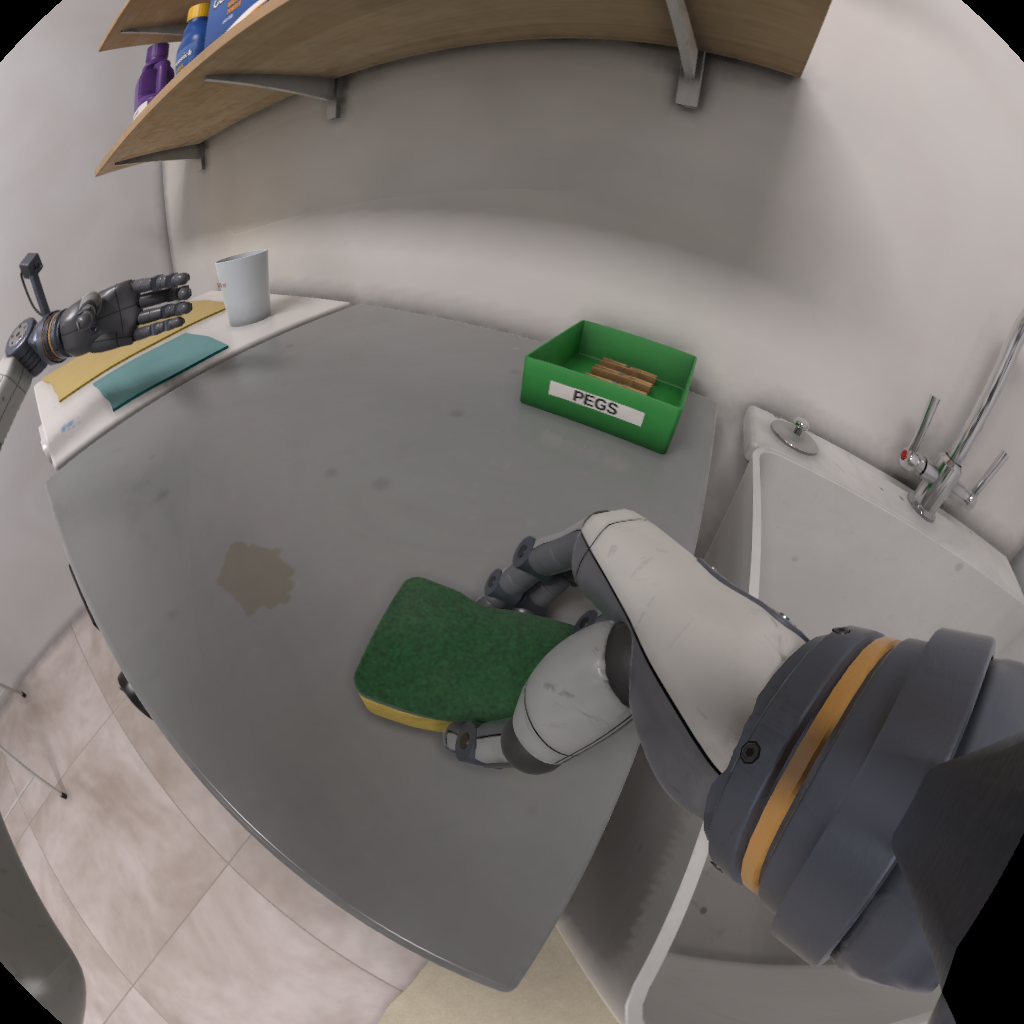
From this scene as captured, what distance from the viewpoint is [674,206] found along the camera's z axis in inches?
14.04

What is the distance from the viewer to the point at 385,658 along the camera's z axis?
0.527ft

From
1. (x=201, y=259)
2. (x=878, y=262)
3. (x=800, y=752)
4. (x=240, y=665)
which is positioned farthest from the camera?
(x=201, y=259)

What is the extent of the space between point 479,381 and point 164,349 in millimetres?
563

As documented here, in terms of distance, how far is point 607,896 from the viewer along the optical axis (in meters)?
0.175

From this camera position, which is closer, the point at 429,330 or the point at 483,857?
the point at 483,857

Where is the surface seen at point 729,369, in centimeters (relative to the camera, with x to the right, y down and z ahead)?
(27.5, -18.0, 44.8)

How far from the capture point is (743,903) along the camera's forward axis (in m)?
0.270

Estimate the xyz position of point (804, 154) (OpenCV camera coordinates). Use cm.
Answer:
(31.6, -38.7, 23.9)

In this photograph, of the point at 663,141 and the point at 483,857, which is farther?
the point at 663,141

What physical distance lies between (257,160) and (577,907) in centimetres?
123.1

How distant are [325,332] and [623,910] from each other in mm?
684

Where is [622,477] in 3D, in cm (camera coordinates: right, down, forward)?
(8.9, -2.8, 32.2)

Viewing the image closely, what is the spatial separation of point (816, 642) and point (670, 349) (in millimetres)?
455

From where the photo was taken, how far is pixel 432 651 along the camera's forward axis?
0.546 feet

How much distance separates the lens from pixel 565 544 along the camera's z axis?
0.500 ft

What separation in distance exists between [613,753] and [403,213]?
70.2 centimetres

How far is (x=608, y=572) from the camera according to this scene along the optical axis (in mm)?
112

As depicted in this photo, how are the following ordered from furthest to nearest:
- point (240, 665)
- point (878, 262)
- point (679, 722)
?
point (878, 262) → point (240, 665) → point (679, 722)

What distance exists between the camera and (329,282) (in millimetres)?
648

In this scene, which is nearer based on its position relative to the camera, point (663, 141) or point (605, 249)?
point (663, 141)

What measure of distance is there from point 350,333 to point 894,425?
29.44 inches

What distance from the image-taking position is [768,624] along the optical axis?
7.1cm
